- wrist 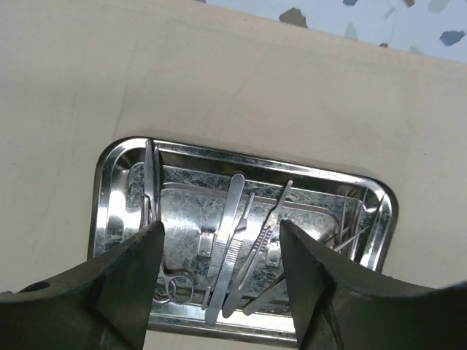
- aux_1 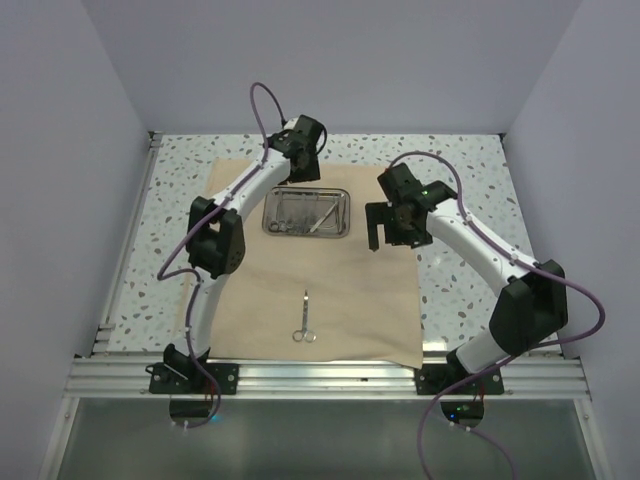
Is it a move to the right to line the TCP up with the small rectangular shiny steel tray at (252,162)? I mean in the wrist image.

yes

